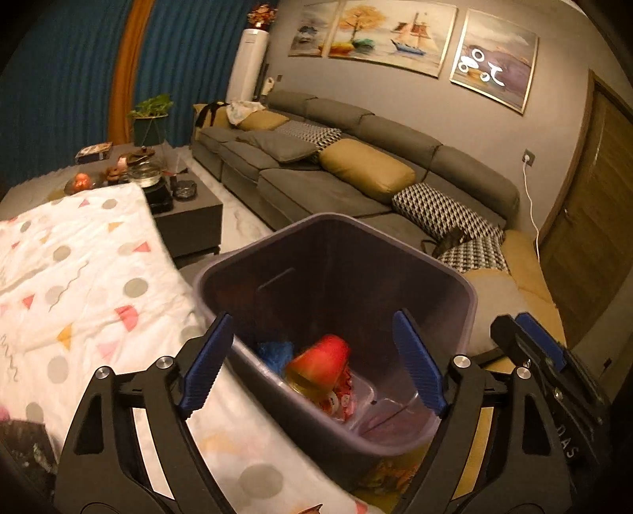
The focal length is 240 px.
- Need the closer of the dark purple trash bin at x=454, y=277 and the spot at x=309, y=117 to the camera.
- The dark purple trash bin at x=454, y=277 is in front.
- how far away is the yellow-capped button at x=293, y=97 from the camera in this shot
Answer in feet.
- I can't find the yellow-capped button in this picture.
